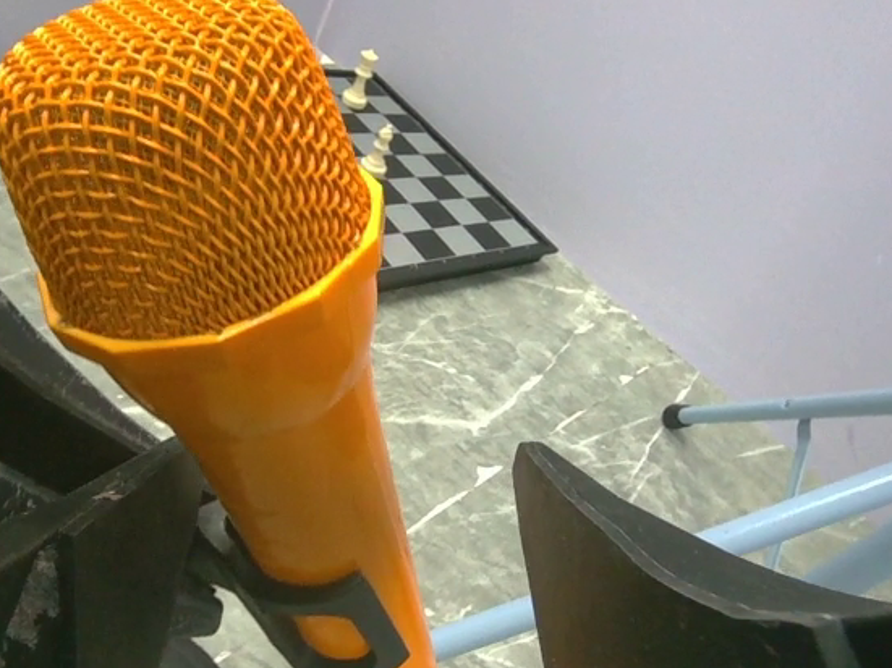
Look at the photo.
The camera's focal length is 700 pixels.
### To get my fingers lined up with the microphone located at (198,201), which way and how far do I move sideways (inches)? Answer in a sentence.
Measured sideways from the fingers, the position of the microphone located at (198,201) is 0.6 in to the left.

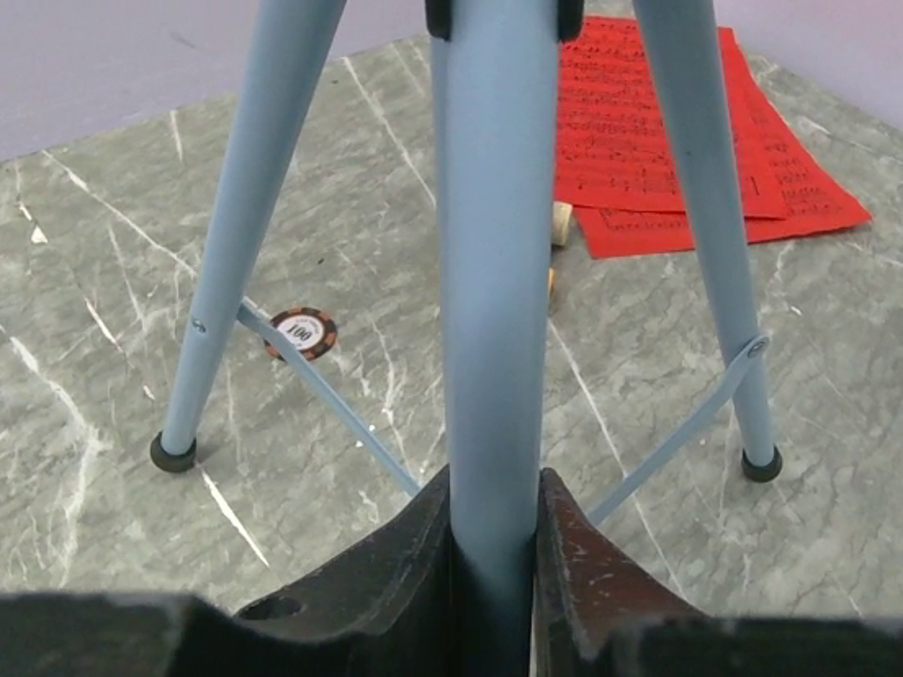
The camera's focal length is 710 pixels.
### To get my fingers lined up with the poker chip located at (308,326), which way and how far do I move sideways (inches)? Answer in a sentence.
Measured sideways from the fingers, the position of the poker chip located at (308,326) is 4.8 in to the left.

